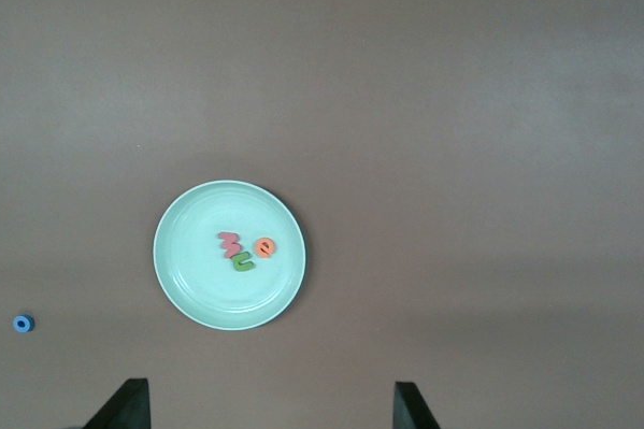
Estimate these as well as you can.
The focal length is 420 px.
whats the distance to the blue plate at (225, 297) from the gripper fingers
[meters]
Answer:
The gap is 0.415 meters.
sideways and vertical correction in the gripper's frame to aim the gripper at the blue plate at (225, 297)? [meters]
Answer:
Move the gripper 0.091 meters to the left and 0.066 meters down.
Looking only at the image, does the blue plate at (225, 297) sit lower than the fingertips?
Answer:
No.
